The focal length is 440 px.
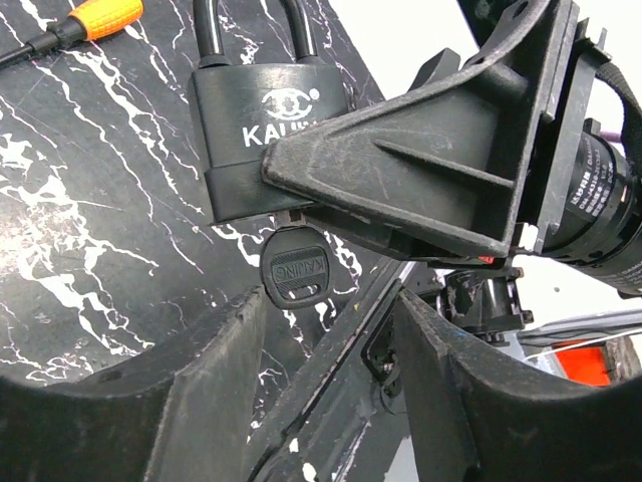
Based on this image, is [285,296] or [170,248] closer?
[285,296]

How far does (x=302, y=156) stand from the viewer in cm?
13.0

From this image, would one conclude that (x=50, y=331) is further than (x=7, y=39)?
No

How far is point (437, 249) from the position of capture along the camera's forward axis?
6.85 inches

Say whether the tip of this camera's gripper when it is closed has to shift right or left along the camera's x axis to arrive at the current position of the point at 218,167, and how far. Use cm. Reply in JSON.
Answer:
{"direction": "left", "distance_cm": 3.3}

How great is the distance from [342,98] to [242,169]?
1.74 inches

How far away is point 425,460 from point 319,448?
34.2 centimetres

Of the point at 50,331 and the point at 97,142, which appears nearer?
the point at 50,331

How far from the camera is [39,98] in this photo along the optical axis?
316 mm

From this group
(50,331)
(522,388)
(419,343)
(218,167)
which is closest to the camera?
(522,388)

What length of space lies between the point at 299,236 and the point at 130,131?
0.27 metres

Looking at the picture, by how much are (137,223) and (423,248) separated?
0.805ft

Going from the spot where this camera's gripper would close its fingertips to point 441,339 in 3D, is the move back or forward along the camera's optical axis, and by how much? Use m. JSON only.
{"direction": "back", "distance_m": 0.055}

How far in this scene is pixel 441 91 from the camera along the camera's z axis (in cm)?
14.2

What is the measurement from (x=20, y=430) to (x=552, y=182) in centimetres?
15.9

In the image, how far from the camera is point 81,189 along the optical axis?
31.9 cm

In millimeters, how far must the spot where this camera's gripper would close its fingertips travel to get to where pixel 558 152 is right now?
96

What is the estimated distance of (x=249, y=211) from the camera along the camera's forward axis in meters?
0.13

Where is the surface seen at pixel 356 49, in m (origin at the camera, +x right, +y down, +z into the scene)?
(0.054, -0.287, 0.651)

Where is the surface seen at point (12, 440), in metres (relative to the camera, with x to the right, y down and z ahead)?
(-0.027, 0.017, 0.038)

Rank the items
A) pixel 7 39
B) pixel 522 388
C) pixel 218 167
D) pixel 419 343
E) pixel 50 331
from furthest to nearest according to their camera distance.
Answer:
pixel 7 39, pixel 50 331, pixel 218 167, pixel 419 343, pixel 522 388

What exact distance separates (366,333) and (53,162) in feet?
1.11

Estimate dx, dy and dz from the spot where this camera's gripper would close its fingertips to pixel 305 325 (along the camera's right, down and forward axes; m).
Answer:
(-0.017, 0.065, 0.281)

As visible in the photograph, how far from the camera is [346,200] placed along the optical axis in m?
0.13

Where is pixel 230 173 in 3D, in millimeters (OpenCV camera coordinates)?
(-27, -20, 131)

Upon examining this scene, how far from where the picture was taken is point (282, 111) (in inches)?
5.38

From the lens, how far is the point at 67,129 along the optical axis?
1.063ft
